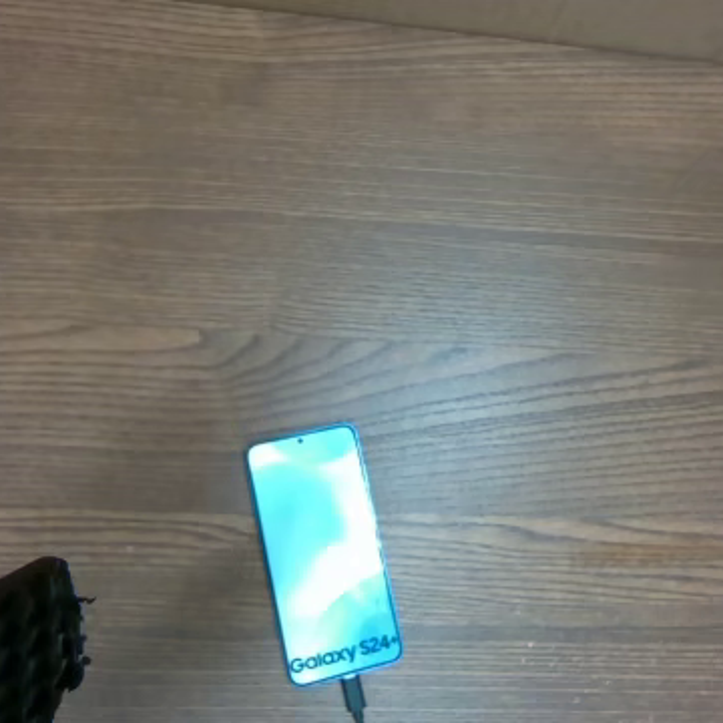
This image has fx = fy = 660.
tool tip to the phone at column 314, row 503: 34.5 centimetres.
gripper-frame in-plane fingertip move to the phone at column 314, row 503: Left: 5.2 centimetres, down: 20.1 centimetres.
